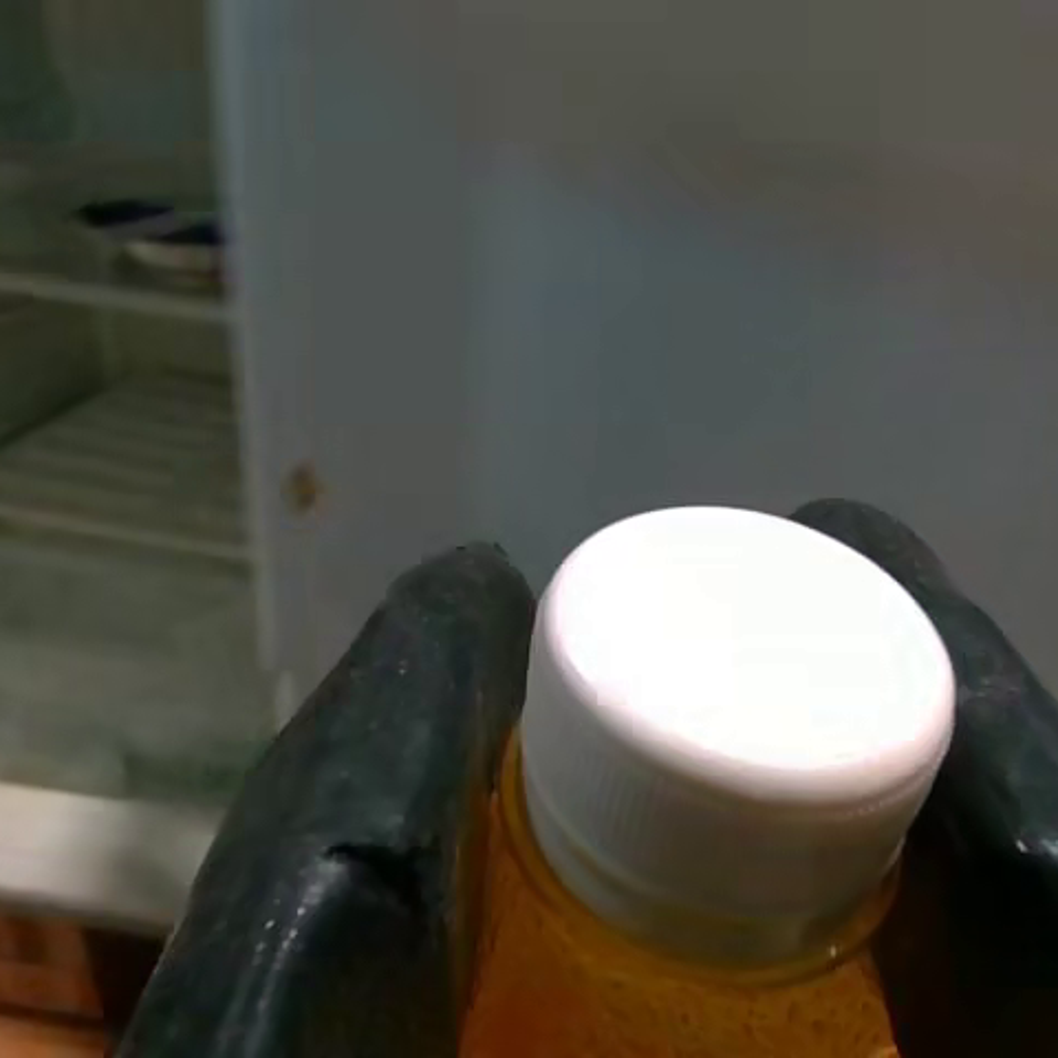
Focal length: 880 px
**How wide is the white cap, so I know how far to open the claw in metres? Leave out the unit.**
0.028

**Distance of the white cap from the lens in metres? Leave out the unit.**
0.057

